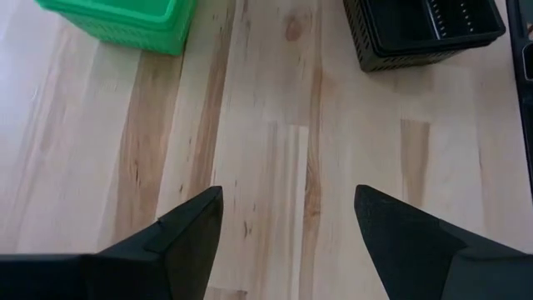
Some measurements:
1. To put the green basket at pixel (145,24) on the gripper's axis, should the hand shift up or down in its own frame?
up
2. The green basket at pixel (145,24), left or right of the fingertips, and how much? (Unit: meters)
0.107 meters to the left
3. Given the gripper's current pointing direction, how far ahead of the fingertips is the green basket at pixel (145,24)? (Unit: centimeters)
13.5 centimeters
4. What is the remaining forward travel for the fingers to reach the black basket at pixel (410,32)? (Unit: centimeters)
23.1 centimeters
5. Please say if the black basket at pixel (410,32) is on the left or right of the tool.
right
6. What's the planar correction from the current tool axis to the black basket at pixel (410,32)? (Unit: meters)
0.148 meters to the right; 0.079 meters up
